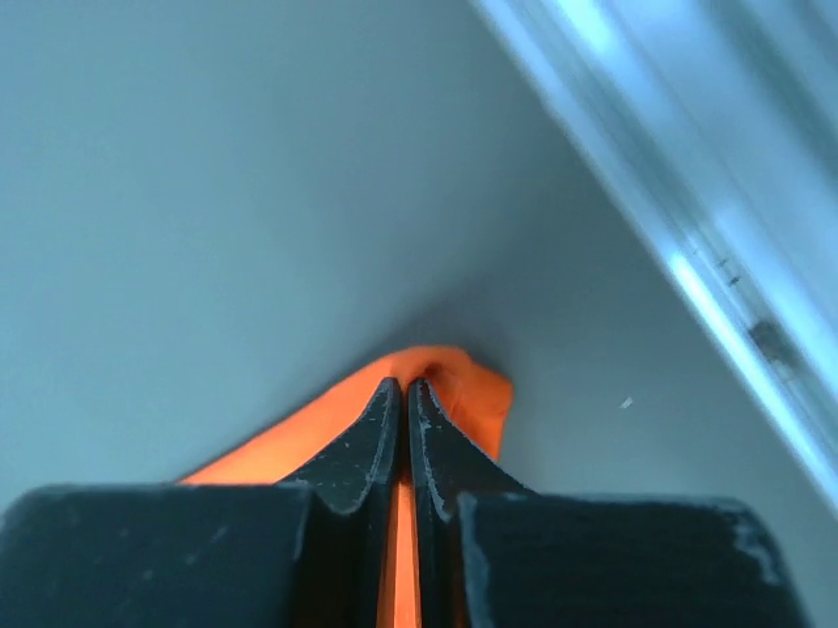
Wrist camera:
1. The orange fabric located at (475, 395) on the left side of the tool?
no
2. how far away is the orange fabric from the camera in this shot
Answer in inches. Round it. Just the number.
6
